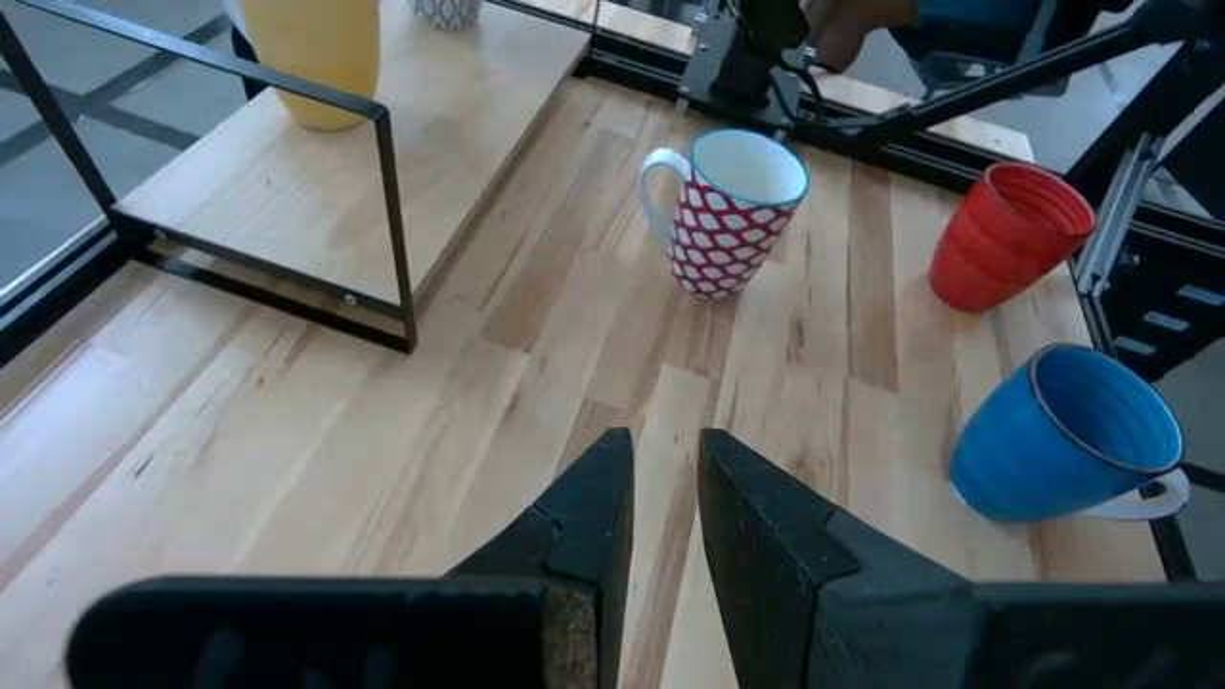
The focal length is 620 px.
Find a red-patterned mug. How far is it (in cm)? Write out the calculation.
Position in the image: (741, 173)
Endpoints: (699, 136), (759, 264)
Span in the image = √((759 − 699)² + (264 − 136)²) = 141 px
Actual span ≈ 10.0 cm
Depth = focal length × actual span / span in the image = 620 × 10.0 / 141 = 44.0 cm
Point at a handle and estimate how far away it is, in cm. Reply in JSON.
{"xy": [661, 155], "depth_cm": 43.9}
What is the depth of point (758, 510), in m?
0.075
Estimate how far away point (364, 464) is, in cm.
35.6
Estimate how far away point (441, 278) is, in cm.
45.2
